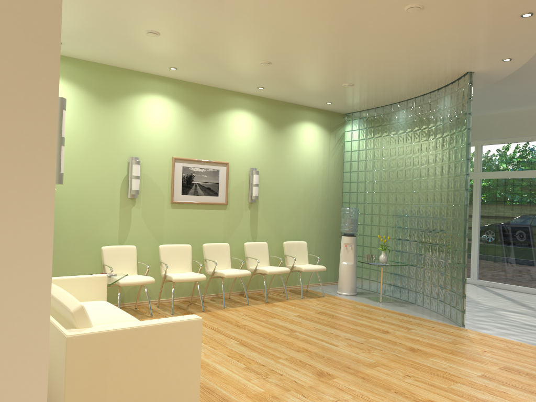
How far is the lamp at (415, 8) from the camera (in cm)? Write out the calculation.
Edge pixels: (404, 8), (423, 8)
Actual size ~ 16.9 cm
Size in the image = 423 - 404 = 19 px
Focal length ~ 460 px
Depth = focal length * actual size / size in the image = 460 * 16.9 / 19 = 409.2 cm
